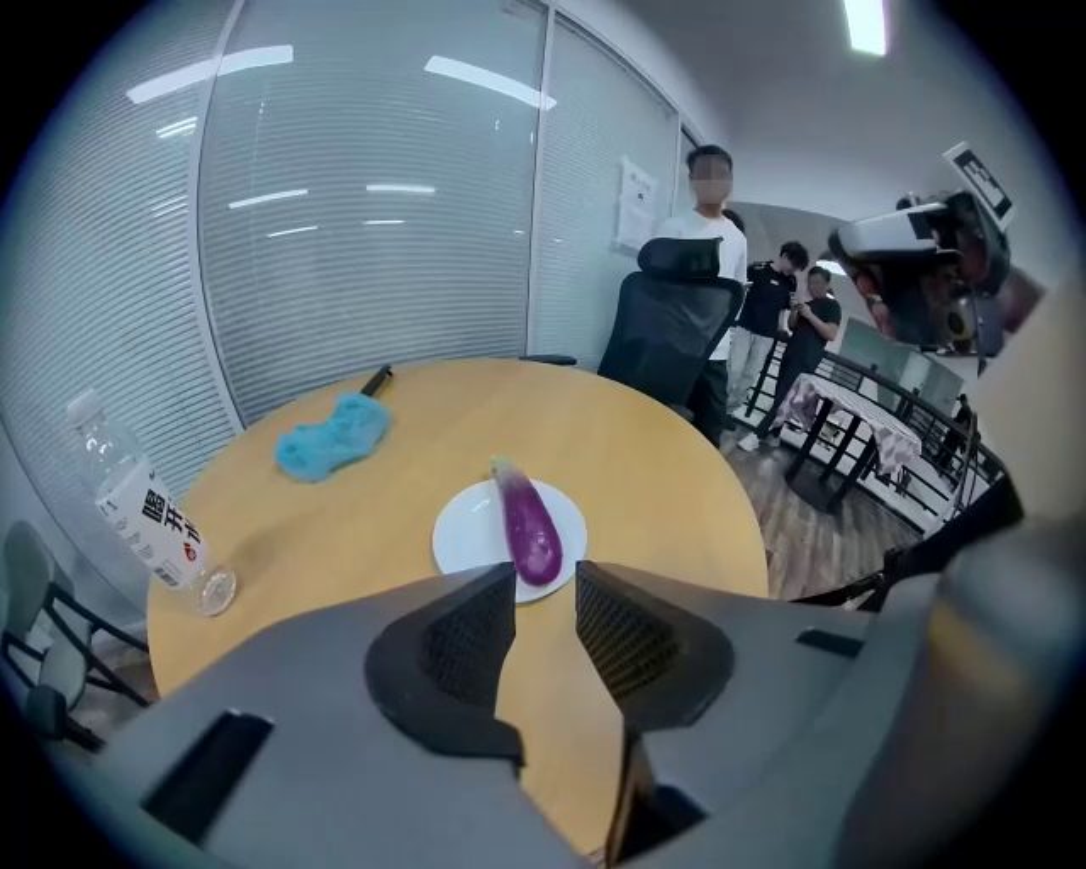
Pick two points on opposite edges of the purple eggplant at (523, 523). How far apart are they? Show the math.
Real span ≈ 4.1 cm
Opposite edges: (504, 530), (549, 515)
Span in the image = √((549 − 504)² + (530 − 515)²) = 47 px
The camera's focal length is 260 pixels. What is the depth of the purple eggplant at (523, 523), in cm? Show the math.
Distance = focal length × real span / span in the image = 260 × 4.1 / 47 = 22.7 cm
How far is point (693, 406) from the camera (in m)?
1.150
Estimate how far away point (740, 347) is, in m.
1.833
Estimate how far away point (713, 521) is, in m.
0.274
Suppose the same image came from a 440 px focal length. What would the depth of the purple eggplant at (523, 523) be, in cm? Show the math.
Distance = focal length × real span / span in the image = 440 × 4.1 / 47 = 38.4 cm
